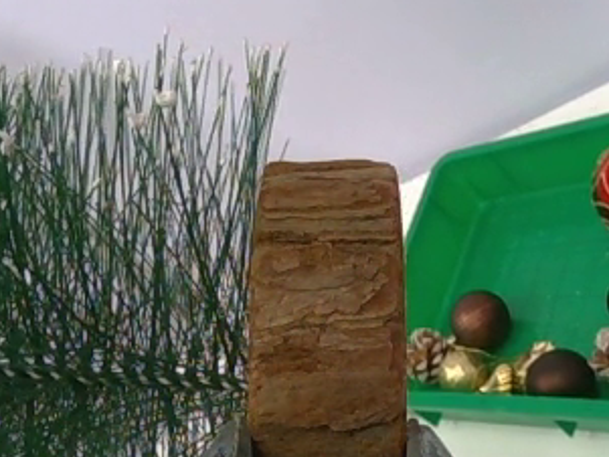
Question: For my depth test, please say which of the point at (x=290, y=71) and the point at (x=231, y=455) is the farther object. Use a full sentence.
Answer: From the camera's viewpoint, the farther of the point at (x=290, y=71) and the point at (x=231, y=455) is the point at (x=290, y=71).

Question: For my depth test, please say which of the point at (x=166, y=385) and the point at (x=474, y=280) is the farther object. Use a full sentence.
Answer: From the camera's viewpoint, the farther of the point at (x=166, y=385) and the point at (x=474, y=280) is the point at (x=474, y=280).

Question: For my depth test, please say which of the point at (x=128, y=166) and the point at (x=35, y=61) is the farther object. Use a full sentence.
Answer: From the camera's viewpoint, the farther of the point at (x=128, y=166) and the point at (x=35, y=61) is the point at (x=35, y=61).

